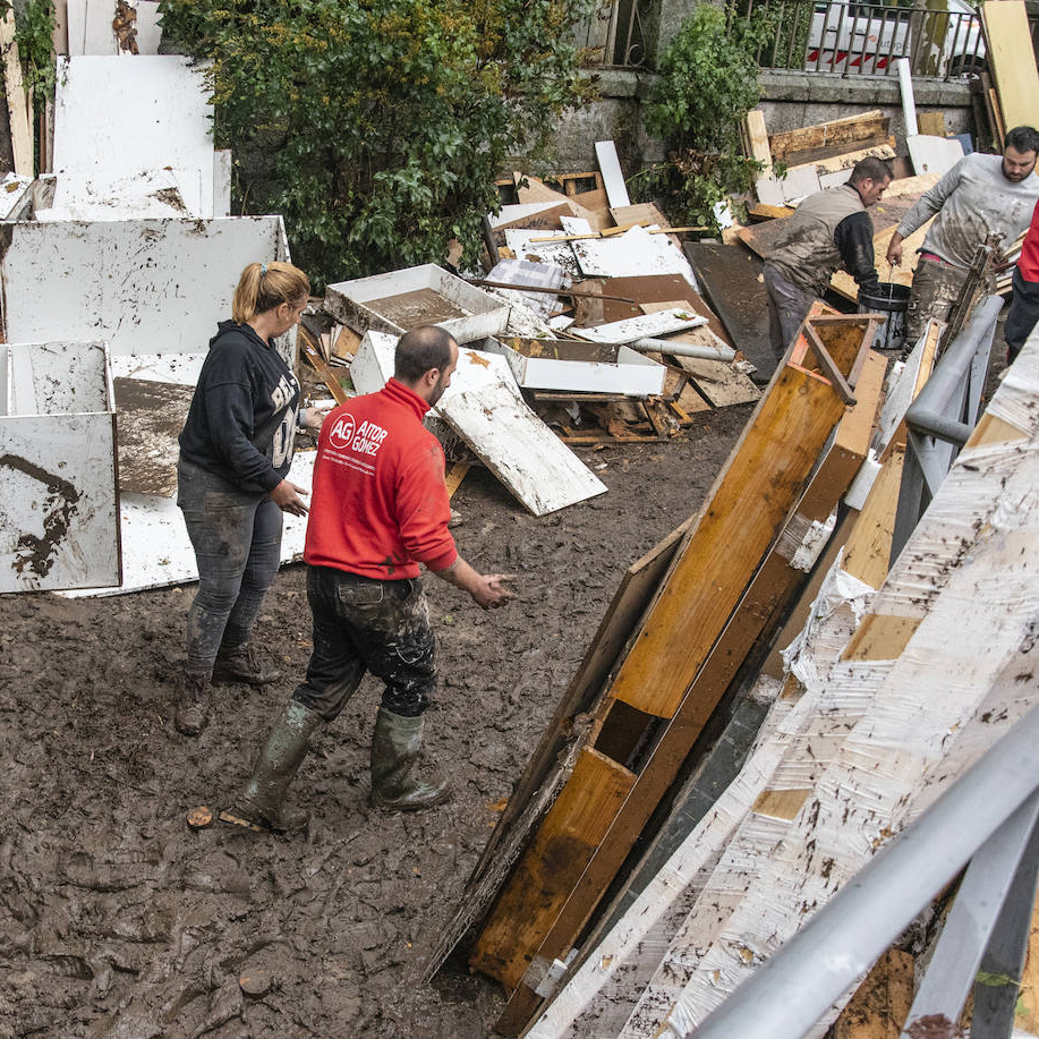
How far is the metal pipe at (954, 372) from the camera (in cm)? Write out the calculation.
Opposite edges: (1001, 297), (913, 430)
True size ~ 33.0 cm
Size in the image = sqrt((1001 - 913)**2 + (430 - 297)**2) = 159 px
Focal length ~ 1150 px
Distance = focal length * true size / size in the image = 1150 * 33.0 / 159 = 238.7 cm
